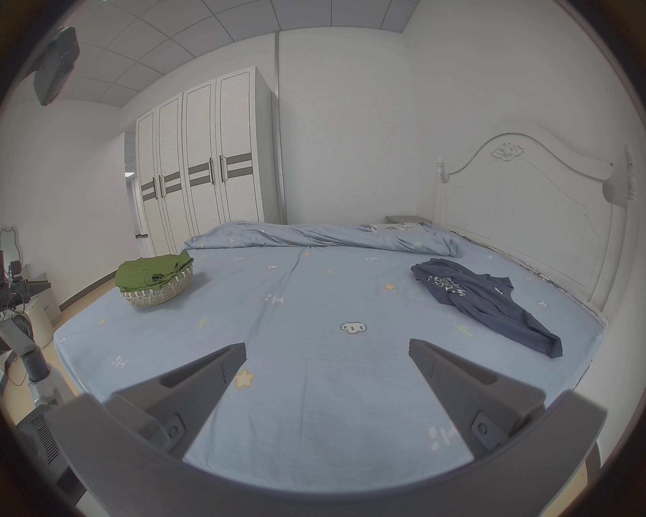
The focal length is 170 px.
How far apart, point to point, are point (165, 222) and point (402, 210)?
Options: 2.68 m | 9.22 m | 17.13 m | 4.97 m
2.68 m
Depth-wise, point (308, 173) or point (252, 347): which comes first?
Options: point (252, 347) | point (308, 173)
point (252, 347)
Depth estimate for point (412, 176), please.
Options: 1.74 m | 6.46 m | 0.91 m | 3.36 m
1.74 m
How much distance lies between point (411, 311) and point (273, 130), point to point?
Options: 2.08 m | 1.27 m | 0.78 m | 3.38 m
2.08 m
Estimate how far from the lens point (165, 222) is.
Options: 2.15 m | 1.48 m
1.48 m
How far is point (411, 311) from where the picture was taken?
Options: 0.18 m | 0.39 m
0.39 m
